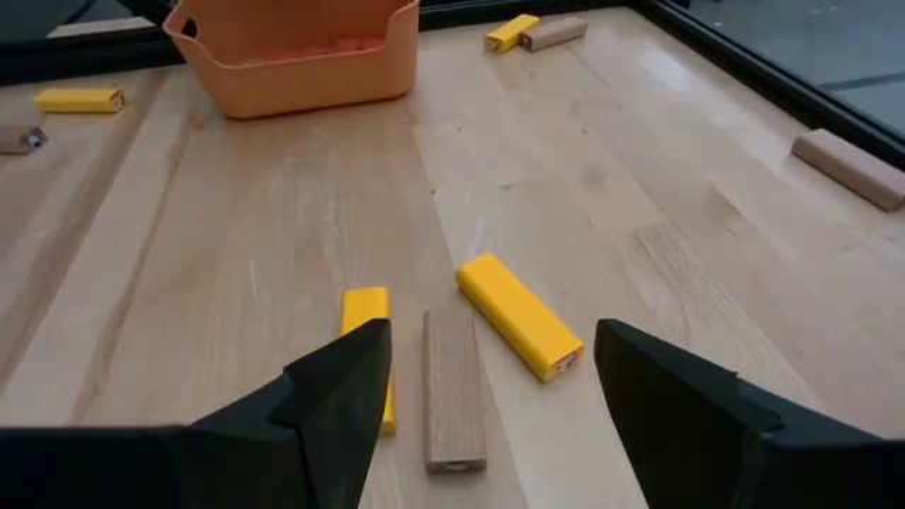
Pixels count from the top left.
Prompt: How long would the yellow block at (535, 332) be if I held it up to a ruler (mm)?
Response: 75 mm

Prompt: What gripper opening do I need for the yellow block at (535, 332) (mm)?
Response: 25 mm

Prompt: Say the depth of the orange tray at (318, 36). Report lengths in mm.
Response: 473 mm

